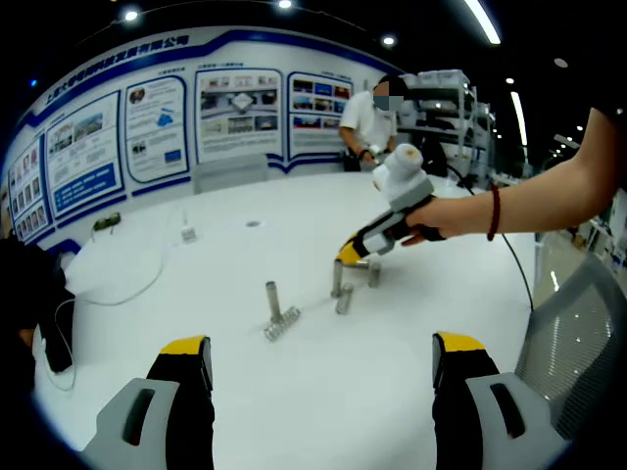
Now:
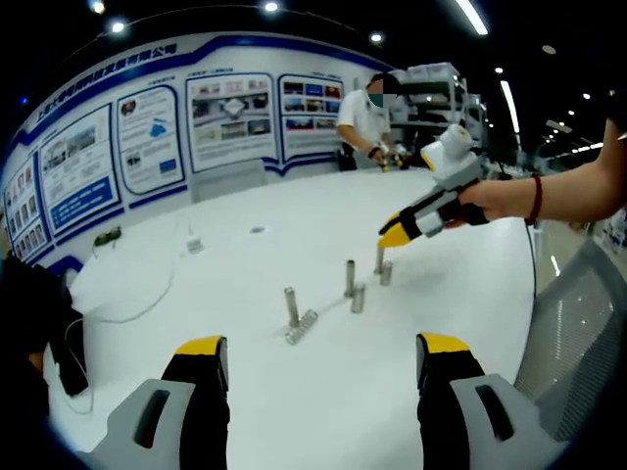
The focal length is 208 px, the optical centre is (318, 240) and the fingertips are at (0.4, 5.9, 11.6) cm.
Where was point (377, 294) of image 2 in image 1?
[365, 296]
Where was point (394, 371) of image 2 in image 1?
[381, 374]
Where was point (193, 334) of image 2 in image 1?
[178, 322]
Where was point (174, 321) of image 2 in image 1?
[162, 308]
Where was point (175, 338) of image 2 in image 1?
[162, 325]
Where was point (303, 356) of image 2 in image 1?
[286, 354]
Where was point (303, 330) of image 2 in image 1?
[283, 327]
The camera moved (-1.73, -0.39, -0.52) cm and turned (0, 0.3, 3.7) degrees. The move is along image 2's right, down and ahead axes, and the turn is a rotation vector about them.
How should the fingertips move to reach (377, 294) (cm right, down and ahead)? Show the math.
Same point in image 1: (365, 296)
Lens distortion: too large to triangulate
Estimated depth ≈ 29.3 cm
Right of the camera ≈ 8.8 cm
Down from the camera ≈ 8.1 cm
Offset = (right, down, depth) − fingertips = (8.8, 8.1, 29.3) − (0.4, 5.9, 11.6) = (8.4, 2.2, 17.7) cm
Between the fingers? no
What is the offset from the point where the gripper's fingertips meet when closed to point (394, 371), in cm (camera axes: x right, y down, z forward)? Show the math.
Same point in image 1: (381, 374)
Lens distortion: too large to triangulate
Estimated depth ≈ 17.7 cm
Right of the camera ≈ 8.0 cm
Down from the camera ≈ 13.9 cm
Offset = (right, down, depth) − fingertips = (8.0, 13.9, 17.7) − (0.4, 5.9, 11.6) = (7.6, 8.0, 6.1) cm
Between the fingers? no
